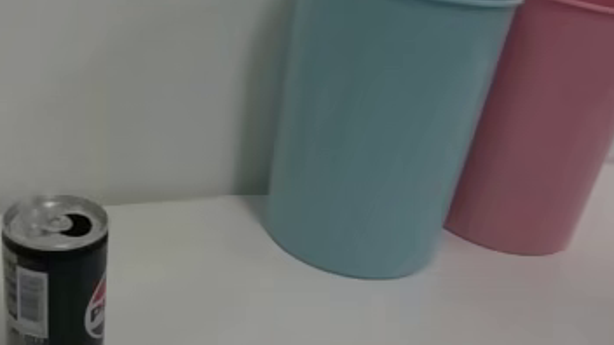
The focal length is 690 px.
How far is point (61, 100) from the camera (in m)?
0.521
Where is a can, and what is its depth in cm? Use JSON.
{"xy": [58, 298], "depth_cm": 34.3}
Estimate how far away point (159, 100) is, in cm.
55.4
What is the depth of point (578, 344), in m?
0.501
